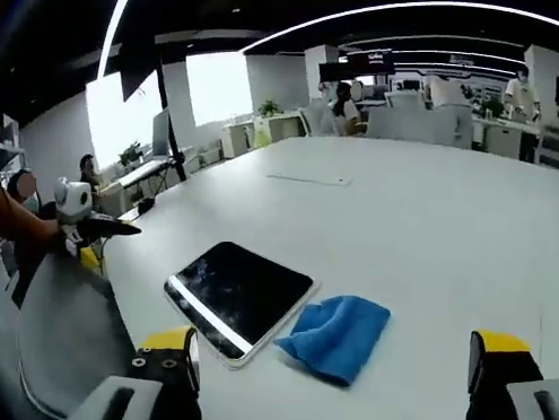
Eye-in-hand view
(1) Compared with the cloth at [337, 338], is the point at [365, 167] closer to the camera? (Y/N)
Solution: N
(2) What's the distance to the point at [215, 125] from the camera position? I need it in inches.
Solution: 200.7 in
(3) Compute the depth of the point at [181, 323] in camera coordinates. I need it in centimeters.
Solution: 29.1 cm
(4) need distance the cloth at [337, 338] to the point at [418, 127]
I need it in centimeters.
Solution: 119.1 cm
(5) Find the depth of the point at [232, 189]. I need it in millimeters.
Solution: 753 mm
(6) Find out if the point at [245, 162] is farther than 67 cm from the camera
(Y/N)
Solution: Y
